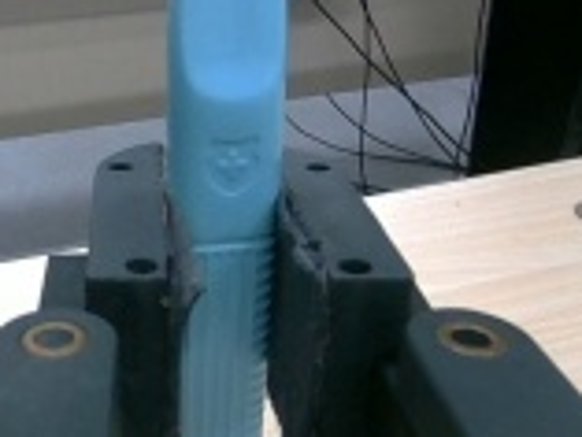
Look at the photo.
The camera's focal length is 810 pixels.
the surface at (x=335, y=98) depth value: 176.9 cm
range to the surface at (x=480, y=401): 6.8 cm
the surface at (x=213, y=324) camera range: 9.0 cm
